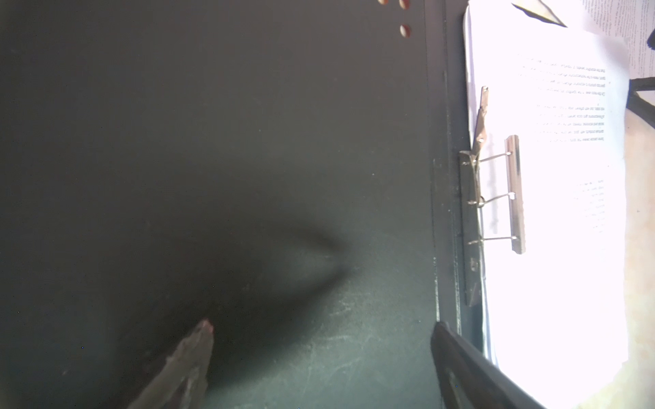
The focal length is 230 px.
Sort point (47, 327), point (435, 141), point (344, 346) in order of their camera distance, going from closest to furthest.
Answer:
point (47, 327), point (344, 346), point (435, 141)

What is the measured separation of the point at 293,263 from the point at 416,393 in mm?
109

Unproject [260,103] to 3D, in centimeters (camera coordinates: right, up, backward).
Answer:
(-2.6, 4.2, -10.1)

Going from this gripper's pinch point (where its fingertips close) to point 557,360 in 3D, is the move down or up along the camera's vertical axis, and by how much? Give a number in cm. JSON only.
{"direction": "down", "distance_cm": 7.3}

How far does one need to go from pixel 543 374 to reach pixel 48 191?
32.2cm

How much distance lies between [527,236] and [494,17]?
147 mm

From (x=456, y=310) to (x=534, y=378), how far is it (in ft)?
0.36

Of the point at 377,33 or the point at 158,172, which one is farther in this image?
the point at 377,33

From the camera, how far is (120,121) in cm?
8.3

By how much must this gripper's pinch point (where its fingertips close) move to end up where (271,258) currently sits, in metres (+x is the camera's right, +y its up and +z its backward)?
(-0.021, 0.028, -0.009)

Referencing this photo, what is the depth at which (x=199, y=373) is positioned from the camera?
85 mm

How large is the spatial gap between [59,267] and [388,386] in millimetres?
156

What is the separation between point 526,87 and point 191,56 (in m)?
0.22

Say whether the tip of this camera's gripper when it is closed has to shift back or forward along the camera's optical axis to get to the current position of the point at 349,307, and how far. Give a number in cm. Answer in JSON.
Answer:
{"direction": "forward", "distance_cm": 2.5}

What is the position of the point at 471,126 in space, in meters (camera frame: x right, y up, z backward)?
(0.099, 0.048, -0.150)

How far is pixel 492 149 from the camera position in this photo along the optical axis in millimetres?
155

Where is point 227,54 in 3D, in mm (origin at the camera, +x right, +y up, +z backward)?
(-39, 59, -96)

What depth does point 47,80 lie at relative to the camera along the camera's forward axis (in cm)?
7.6

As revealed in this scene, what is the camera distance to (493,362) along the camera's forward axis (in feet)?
0.52

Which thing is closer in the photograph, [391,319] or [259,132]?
[259,132]

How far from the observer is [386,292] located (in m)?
0.13

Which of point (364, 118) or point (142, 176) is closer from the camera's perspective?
point (142, 176)

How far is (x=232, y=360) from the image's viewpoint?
3.84 inches

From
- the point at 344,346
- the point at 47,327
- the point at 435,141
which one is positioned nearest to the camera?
the point at 47,327

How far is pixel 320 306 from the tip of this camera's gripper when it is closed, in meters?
0.02

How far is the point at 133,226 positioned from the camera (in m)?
0.09

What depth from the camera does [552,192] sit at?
0.610ft
